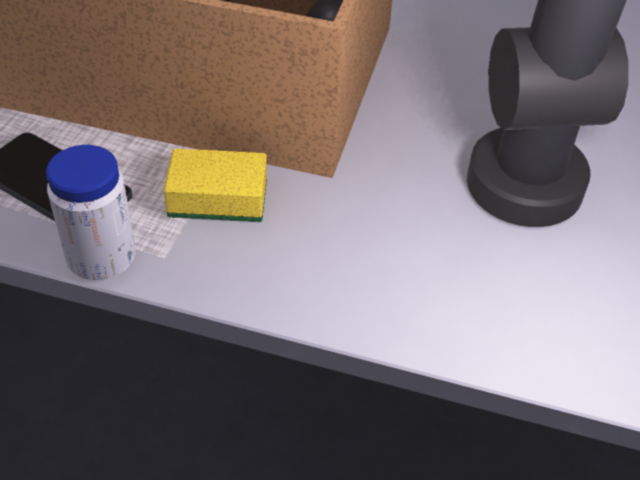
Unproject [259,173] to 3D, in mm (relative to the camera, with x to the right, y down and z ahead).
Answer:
(-55, -60, 822)

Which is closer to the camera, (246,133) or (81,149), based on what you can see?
(81,149)

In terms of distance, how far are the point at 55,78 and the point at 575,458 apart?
1.154m

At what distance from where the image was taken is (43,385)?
5.469 feet

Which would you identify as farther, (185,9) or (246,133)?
(246,133)

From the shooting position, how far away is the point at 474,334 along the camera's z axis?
2.473 feet

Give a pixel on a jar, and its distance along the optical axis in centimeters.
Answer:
[91,211], 71.1 centimeters

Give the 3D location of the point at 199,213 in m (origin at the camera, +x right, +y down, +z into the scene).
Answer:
(-0.110, -0.024, 0.824)

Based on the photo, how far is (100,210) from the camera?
0.714 m

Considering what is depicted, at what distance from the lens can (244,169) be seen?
32.47 inches

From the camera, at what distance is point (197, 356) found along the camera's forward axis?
172.2cm

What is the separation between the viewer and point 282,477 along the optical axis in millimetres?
1560

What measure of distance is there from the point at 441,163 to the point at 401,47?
193 mm

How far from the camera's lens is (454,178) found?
88.0 centimetres

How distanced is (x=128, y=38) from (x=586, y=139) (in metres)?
0.466

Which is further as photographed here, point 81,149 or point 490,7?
point 490,7

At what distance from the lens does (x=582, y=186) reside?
829 mm

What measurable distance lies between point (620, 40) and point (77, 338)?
127.7cm
